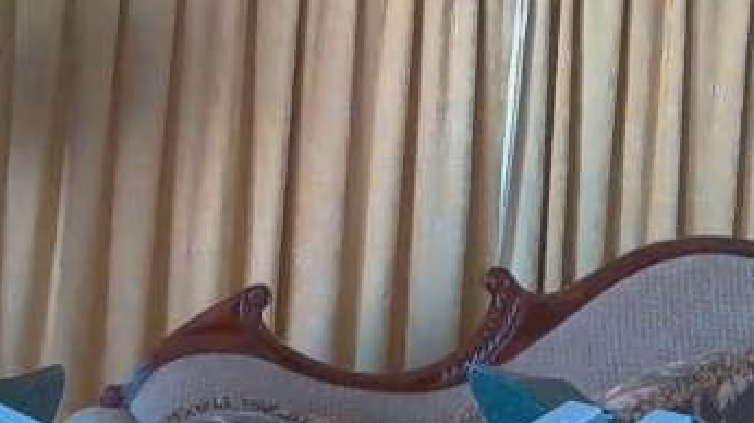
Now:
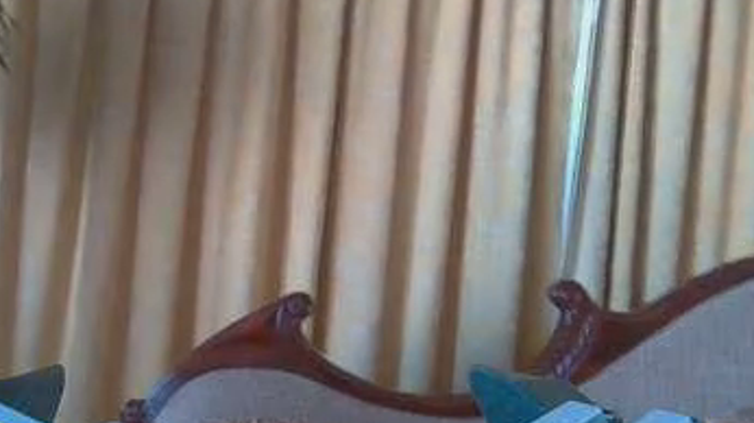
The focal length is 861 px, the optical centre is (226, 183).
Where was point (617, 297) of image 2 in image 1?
[550, 283]
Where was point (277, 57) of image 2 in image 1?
[237, 72]
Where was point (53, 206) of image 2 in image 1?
[32, 212]
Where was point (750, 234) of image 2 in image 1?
[667, 223]
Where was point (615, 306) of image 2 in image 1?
[548, 291]
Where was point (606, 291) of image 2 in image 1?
[541, 277]
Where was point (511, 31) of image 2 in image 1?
[448, 44]
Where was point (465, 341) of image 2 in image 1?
[414, 325]
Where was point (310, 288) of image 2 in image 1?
[271, 281]
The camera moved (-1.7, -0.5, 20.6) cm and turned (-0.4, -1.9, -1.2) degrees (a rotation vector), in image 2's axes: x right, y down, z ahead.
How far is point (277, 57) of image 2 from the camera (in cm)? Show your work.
In image 1: (237, 72)
Lens distortion: small
Without the rotation = (237, 72) rotated by (0.4, 1.9, 1.2) degrees = (268, 66)
Shift in x = 268 - 277 = -9 px, too small to triangulate
Depth by eye ~ 234.7 cm
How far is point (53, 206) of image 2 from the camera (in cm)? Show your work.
In image 1: (32, 212)
Lens distortion: small
Without the rotation = (32, 212) rotated by (0.4, 1.9, 1.2) degrees = (61, 202)
Shift in x = 61 - 53 = 8 px, too small to triangulate
Depth by eye ~ 238.3 cm
